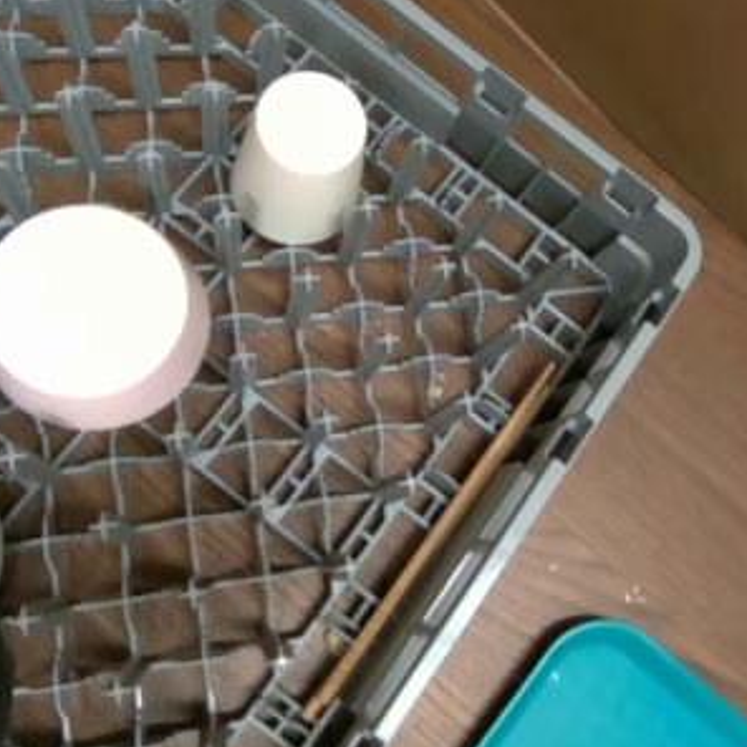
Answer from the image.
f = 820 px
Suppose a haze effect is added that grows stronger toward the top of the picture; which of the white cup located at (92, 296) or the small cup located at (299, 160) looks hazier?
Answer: the small cup
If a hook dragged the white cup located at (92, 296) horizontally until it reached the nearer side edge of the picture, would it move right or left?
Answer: left
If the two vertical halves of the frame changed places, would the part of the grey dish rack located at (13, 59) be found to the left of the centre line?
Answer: no
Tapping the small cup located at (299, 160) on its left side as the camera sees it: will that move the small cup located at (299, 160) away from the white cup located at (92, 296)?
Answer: yes
